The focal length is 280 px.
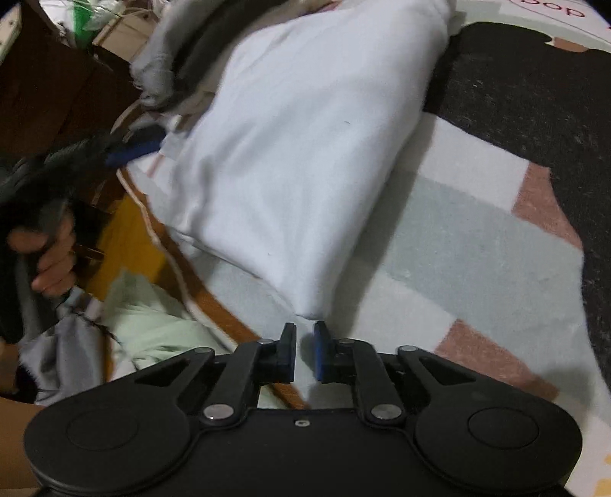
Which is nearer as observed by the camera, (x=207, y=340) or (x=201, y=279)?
(x=207, y=340)

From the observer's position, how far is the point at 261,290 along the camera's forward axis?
21.7 centimetres

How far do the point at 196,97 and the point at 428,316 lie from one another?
0.405 m

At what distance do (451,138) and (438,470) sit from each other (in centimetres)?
17.8

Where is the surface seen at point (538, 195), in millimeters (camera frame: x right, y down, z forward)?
(126, -36, 109)

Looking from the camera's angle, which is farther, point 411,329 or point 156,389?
point 411,329

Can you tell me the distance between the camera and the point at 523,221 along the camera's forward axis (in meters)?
0.113

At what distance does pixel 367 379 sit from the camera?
0.070 m

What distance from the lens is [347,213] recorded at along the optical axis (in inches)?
5.73

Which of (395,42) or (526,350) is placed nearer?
(526,350)

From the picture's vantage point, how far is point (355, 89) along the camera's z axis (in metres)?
0.144

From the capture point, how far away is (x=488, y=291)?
4.64 inches

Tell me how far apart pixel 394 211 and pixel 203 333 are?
0.165m

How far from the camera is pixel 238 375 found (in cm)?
7.2

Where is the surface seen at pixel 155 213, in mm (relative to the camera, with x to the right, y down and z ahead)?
(-260, -90, 452)

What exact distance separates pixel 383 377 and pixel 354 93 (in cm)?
15.1

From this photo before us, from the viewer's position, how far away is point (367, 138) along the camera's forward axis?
0.461 feet
